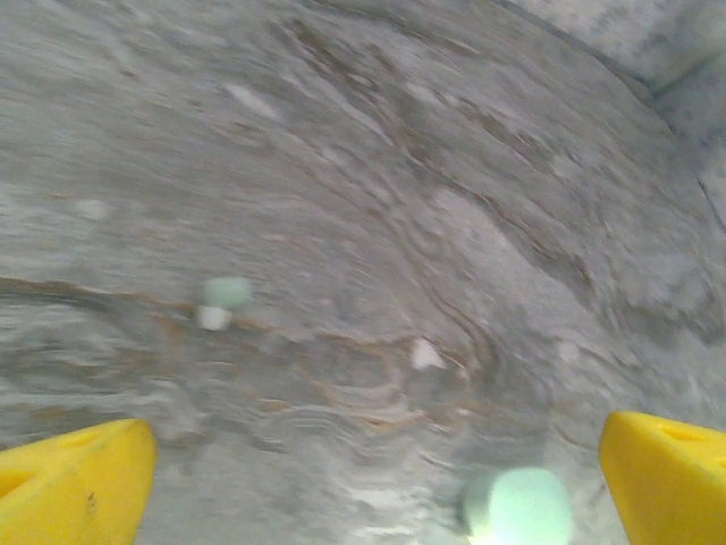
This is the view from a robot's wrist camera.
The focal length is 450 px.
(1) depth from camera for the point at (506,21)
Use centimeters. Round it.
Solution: Roughly 52 centimeters.
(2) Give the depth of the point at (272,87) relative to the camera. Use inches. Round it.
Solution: It's roughly 11 inches from the lens.
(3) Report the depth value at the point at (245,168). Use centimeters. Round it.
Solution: That's 24 centimeters.
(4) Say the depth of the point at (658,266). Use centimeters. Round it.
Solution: 46 centimeters from the camera.
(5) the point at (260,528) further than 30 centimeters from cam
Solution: no
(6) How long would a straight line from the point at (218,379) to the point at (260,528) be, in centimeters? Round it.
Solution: Just about 6 centimeters.
